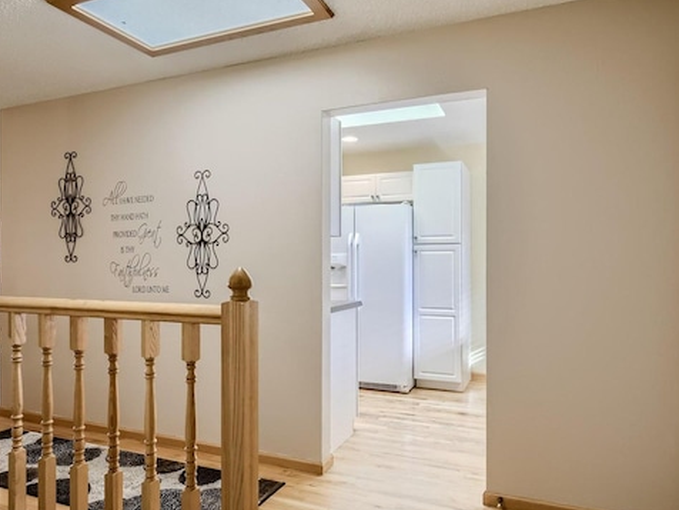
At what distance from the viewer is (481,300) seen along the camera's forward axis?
5.00 metres

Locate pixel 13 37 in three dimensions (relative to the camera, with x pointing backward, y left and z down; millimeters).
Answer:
(-2670, 1729, -1151)

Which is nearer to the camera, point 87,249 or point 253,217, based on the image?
point 253,217

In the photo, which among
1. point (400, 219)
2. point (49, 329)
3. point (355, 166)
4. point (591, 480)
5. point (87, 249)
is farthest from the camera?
point (355, 166)

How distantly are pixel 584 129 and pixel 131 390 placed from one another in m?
3.14

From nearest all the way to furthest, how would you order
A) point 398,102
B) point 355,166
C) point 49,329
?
point 49,329 < point 398,102 < point 355,166

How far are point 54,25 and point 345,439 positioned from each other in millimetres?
2903

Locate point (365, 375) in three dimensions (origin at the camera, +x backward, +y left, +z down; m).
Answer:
(-4.64, -0.26, 1.15)

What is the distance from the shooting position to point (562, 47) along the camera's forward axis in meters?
2.25

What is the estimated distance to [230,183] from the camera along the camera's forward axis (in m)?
3.02

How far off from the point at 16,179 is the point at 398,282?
324 centimetres

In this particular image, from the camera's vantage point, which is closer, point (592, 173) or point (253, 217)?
point (592, 173)

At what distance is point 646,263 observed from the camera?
6.85ft

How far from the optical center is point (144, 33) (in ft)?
8.53

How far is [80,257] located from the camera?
3534 mm

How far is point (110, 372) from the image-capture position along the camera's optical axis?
5.43 ft

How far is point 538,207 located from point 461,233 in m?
2.32

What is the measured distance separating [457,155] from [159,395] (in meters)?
3.64

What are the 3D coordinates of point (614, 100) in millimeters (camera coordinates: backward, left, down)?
(-2154, -1232, -690)

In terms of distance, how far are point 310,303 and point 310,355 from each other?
0.97ft

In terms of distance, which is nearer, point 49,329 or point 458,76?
point 49,329

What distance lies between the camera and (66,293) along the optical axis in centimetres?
359

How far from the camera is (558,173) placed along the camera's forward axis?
2248 millimetres
